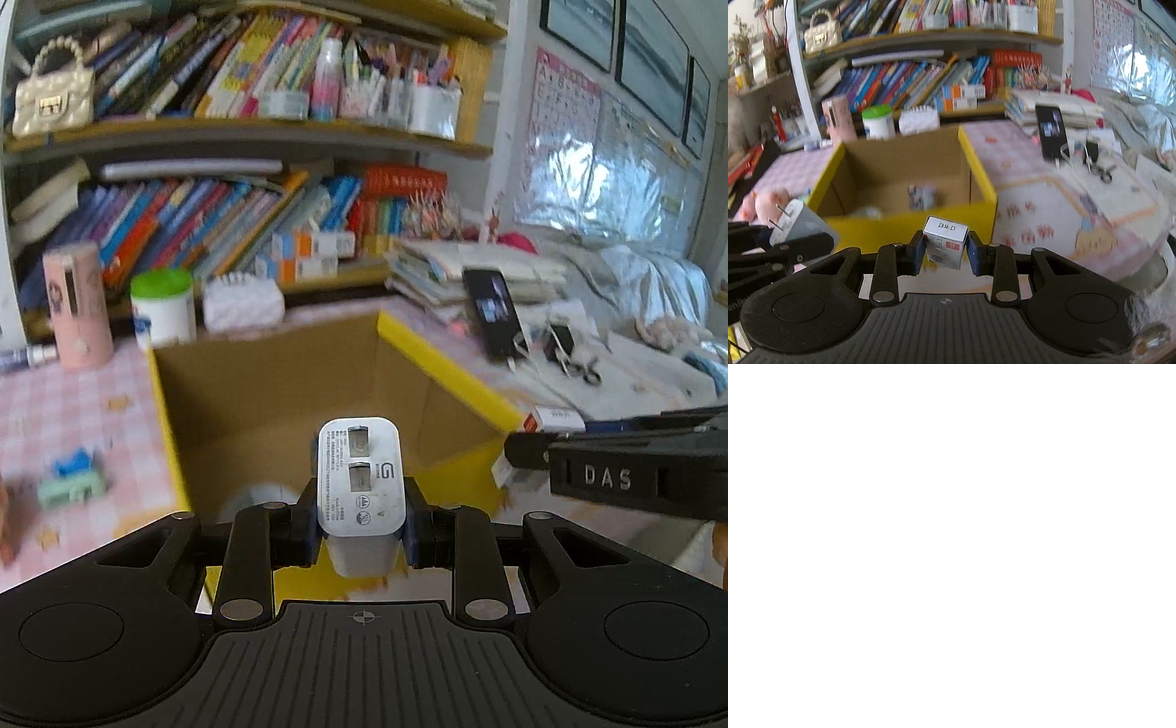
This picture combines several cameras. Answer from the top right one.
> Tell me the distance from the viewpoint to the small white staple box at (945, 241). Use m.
0.124 m.
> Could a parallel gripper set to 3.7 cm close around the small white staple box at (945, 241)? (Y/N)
Y.
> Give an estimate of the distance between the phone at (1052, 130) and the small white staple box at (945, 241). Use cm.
49.1 cm.
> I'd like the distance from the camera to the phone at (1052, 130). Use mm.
484 mm.
